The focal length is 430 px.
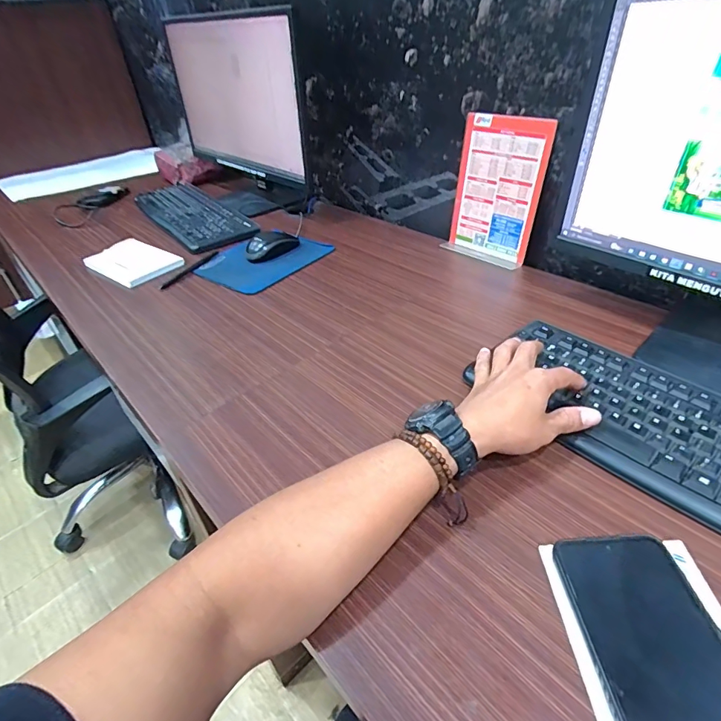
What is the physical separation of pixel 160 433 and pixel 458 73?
0.69 meters

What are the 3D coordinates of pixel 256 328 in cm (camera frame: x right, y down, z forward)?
(-14.6, -4.4, 60.5)

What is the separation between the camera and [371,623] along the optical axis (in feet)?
0.99

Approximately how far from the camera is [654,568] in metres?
0.30

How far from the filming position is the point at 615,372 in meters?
0.46

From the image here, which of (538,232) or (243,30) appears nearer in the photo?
(538,232)

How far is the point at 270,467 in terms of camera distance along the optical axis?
419 mm

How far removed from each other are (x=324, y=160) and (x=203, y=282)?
1.551ft

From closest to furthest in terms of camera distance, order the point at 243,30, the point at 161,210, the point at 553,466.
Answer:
the point at 553,466
the point at 243,30
the point at 161,210

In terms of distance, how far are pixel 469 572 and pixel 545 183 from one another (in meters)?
0.58

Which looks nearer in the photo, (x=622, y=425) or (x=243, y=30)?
(x=622, y=425)

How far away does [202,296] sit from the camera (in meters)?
0.71

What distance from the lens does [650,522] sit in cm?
34.7

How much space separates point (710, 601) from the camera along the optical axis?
294 mm

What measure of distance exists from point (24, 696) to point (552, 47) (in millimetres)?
797

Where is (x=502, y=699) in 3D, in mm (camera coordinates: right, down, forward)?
(87, 208, 265)

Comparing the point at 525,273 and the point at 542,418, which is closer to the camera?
the point at 542,418

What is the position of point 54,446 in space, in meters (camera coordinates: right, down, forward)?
(-0.621, 0.174, 0.876)

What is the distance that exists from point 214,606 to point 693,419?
436 millimetres

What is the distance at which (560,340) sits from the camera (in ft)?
1.69

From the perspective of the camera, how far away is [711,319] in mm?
532

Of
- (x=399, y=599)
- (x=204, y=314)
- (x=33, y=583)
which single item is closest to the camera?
(x=399, y=599)

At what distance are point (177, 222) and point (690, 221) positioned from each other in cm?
90.0
